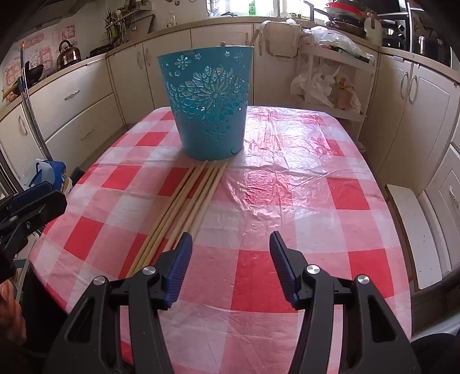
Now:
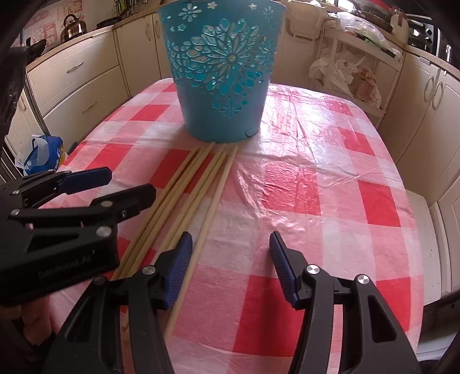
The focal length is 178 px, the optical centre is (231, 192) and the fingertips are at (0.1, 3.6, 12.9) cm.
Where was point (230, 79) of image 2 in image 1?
[215, 111]
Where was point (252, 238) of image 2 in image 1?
[240, 225]
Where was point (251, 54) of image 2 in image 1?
[229, 90]
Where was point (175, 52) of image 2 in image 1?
[173, 91]
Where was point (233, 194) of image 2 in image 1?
[223, 196]
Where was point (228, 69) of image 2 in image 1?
[213, 104]
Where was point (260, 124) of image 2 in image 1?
[242, 143]
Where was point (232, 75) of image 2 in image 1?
[216, 108]
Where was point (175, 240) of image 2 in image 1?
[178, 238]
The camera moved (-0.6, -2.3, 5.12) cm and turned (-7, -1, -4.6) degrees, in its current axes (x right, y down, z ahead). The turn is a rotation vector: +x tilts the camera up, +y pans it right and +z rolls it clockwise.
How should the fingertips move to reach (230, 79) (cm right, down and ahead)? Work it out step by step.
In image 1: (215, 111)
Lens distortion: too large to triangulate
Depth ≈ 13.3 cm
Right of the camera ≈ -0.1 cm
Down from the camera ≈ -9.9 cm
From the fingertips = (right, down, depth) - fingertips = (-0.1, -9.9, 13.3) - (0.1, 3.6, 12.9) = (-0.2, -13.5, 0.4) cm
If I closed now, would that point be between the fingertips? no
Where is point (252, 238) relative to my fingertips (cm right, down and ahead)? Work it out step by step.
In image 1: (240, 225)
Lens distortion: small
Corrected for the turn = (240, 225) rotated by (7, 1, 4.6) degrees = (241, 204)
Shift in y = 204 - 238 = -34 px
Pixels from centre = 204 - 192 = 12 px
Depth = (focal length · move down - pixels from centre · move ahead) / shift = (178 · (-2.3) - 12 · 5.12) / (-34) = (-409.4 - 61.44) / (-34) = -470.84 / (-34) = 13.8 cm
Right of the camera ≈ 1.7 cm
Down from the camera ≈ 3.7 cm
From the fingertips = (right, down, depth) - fingertips = (1.7, 3.7, 13.8) - (0.1, 3.6, 12.9) = (1.6, 0.1, 0.9) cm
If I closed now, would that point be between the fingertips? maybe
